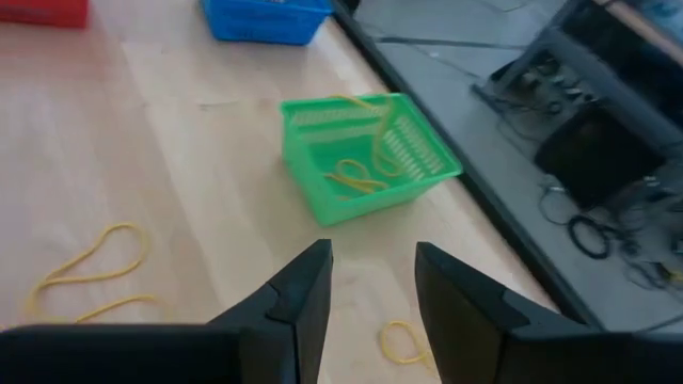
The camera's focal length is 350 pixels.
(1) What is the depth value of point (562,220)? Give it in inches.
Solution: 76.7 inches.
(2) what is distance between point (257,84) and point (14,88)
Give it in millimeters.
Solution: 205 millimeters.
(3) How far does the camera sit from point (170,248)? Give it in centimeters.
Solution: 24.9 centimeters.
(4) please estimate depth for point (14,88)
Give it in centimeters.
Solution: 27.6 centimeters.
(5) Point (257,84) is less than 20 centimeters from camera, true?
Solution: No.
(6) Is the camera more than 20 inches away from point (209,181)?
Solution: No.
